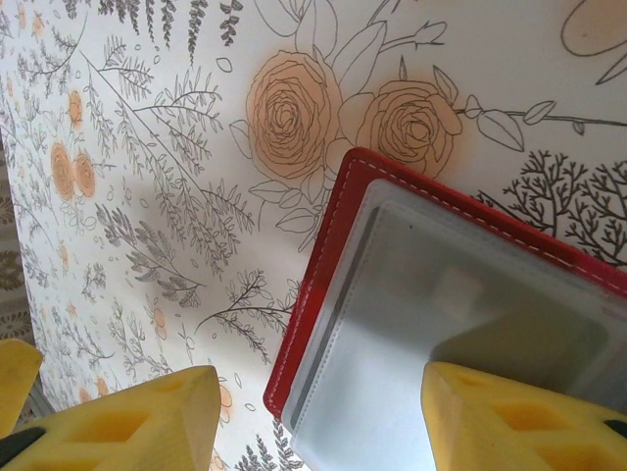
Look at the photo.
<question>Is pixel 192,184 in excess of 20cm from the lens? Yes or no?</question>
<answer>No</answer>
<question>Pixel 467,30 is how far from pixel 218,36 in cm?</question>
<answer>8.8</answer>
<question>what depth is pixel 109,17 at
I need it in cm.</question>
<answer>18.1</answer>
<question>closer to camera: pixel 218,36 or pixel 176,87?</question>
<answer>pixel 218,36</answer>
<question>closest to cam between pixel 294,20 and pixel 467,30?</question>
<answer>pixel 467,30</answer>
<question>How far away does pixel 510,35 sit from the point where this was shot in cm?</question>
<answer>7.8</answer>
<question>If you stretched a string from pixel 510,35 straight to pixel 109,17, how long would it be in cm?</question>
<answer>18.5</answer>
